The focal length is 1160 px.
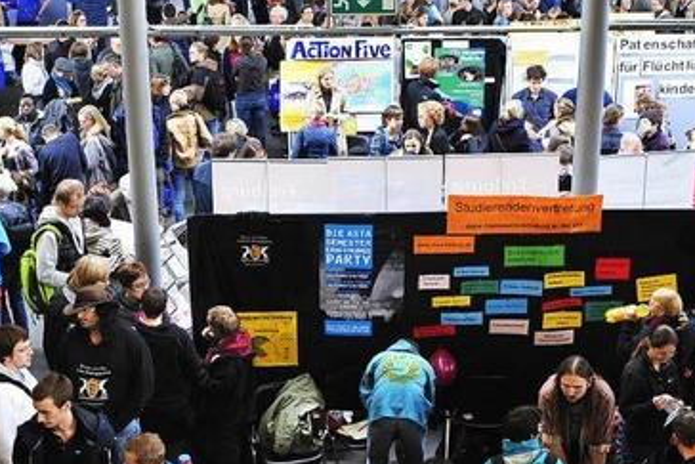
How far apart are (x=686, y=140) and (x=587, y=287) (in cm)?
405

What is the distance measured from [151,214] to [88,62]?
6565 mm

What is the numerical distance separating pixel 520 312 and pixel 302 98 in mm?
4915

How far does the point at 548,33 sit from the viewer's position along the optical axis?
11534mm

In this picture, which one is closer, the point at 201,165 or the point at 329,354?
the point at 329,354

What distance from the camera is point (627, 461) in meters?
6.12

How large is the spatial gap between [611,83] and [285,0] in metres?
9.05

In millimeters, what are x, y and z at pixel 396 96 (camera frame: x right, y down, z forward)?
(491, -1368, 11696)

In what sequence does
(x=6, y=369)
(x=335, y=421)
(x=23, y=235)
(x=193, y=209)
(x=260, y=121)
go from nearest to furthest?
(x=6, y=369), (x=335, y=421), (x=23, y=235), (x=193, y=209), (x=260, y=121)

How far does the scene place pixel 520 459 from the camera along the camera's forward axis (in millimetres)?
4997

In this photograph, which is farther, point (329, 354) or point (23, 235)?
point (23, 235)

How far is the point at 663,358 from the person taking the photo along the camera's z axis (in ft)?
20.3

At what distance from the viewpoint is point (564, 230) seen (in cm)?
751

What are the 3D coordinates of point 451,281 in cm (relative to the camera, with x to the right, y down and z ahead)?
(68, 32, 758)

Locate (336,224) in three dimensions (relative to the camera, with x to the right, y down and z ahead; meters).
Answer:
(-0.07, -0.05, 7.52)

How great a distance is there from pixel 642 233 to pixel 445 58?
546 cm

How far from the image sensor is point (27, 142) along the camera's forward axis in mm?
10728

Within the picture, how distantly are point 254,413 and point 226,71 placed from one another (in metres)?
8.12

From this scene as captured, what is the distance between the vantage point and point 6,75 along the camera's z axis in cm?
1687

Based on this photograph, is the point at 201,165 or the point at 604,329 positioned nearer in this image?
the point at 604,329

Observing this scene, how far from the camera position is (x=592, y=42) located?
7.49 m

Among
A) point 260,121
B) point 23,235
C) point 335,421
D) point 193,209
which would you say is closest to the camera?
point 335,421

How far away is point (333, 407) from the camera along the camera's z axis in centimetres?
771
